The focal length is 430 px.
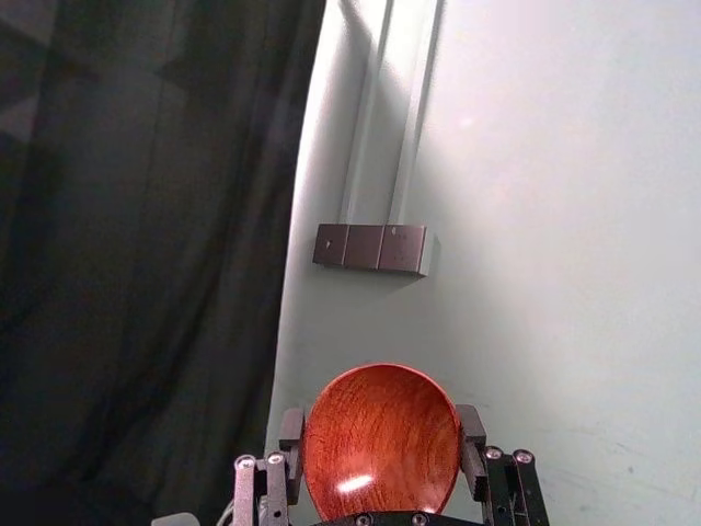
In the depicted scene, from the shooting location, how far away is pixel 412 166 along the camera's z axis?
0.855 m

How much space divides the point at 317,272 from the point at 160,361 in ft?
1.193

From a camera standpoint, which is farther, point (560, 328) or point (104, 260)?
point (104, 260)

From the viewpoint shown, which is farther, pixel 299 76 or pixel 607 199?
pixel 299 76

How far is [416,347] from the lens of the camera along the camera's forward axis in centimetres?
78.2

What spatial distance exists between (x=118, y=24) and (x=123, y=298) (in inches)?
19.04

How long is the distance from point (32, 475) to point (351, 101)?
940 mm

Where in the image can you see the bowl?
(380,439)

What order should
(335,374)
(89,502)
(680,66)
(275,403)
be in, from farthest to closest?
1. (275,403)
2. (335,374)
3. (89,502)
4. (680,66)

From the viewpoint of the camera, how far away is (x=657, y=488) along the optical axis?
21.38 inches

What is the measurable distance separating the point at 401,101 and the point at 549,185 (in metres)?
0.370

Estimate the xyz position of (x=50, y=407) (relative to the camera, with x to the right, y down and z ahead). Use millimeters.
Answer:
(-505, 242, 722)

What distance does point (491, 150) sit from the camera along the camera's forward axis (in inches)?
29.82

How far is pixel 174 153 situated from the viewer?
0.826 m

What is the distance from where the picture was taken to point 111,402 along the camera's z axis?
0.789m

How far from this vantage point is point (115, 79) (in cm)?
74.8

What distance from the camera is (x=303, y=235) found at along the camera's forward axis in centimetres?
96.6

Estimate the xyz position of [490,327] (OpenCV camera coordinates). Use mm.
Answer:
(230, 103, 707)
